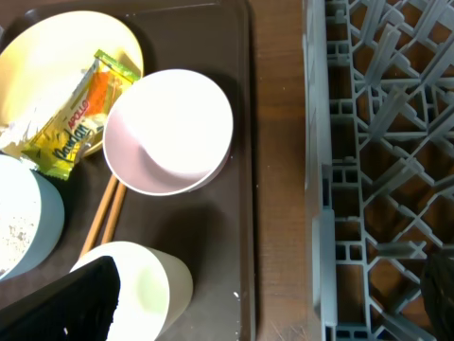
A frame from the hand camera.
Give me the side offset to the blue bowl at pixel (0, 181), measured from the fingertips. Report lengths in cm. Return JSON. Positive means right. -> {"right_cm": -25.8}
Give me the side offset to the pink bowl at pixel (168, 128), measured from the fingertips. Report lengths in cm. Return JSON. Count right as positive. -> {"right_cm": -9.7}
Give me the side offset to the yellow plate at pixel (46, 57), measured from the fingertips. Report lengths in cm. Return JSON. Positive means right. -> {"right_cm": -25.7}
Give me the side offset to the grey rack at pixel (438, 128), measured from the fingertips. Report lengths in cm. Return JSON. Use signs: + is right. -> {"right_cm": 14.7}
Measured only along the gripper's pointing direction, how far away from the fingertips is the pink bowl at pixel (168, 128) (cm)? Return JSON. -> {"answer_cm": 22.6}
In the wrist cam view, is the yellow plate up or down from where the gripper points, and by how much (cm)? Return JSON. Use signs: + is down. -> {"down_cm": -4.2}
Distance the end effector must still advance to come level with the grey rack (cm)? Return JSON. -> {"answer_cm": 18.0}
